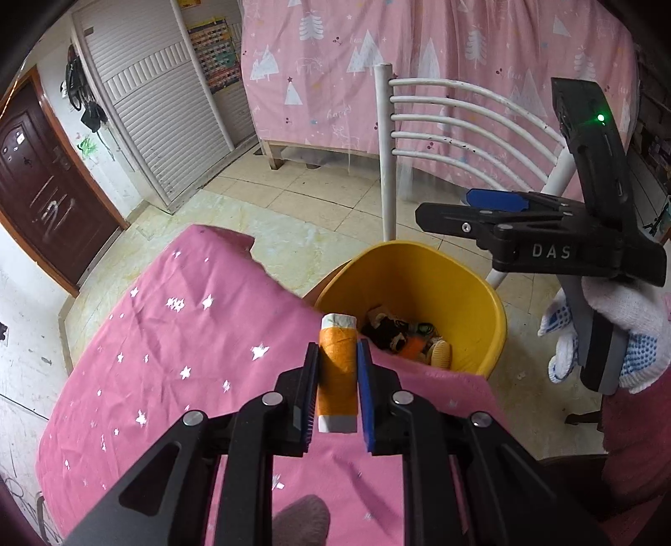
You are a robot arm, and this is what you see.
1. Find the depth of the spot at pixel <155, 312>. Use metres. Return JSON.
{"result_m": 0.213}
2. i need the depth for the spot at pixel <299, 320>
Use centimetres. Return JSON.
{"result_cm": 18.9}
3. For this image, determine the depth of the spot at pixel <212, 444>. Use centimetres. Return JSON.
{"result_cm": 6.3}
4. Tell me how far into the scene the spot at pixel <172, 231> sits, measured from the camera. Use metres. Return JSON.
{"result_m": 1.531}
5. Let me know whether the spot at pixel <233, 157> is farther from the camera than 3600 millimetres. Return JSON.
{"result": false}
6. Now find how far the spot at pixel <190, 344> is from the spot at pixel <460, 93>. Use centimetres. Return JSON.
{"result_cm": 119.4}
